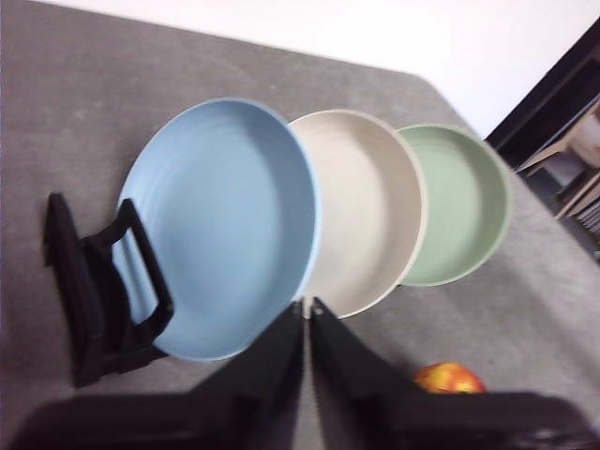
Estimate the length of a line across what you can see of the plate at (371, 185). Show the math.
Physical span ≈ 18.1 cm
Edges: (355, 112), (369, 306)
Span in the image = √((369 - 355)² + (306 - 112)²) = 195 px
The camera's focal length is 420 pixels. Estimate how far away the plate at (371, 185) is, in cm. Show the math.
Distance = focal length · physical span / span in the image = 420 · 18.1 / 195 = 39.0 cm
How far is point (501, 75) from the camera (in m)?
1.253
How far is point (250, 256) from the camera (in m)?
0.327
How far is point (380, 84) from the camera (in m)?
0.944
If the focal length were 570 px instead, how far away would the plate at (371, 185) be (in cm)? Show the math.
Distance = focal length · physical span / span in the image = 570 · 18.1 / 195 = 52.9 cm
